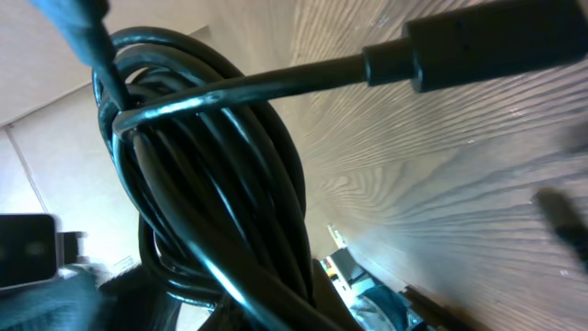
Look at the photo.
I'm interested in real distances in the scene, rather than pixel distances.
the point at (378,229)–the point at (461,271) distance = 16.7 cm
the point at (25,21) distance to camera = 55.0 cm
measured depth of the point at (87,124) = 82.4 cm
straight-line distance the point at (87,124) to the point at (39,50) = 24.3 cm
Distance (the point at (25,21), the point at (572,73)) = 77.7 cm
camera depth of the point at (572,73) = 10.2 cm
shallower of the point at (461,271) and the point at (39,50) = The point at (461,271)
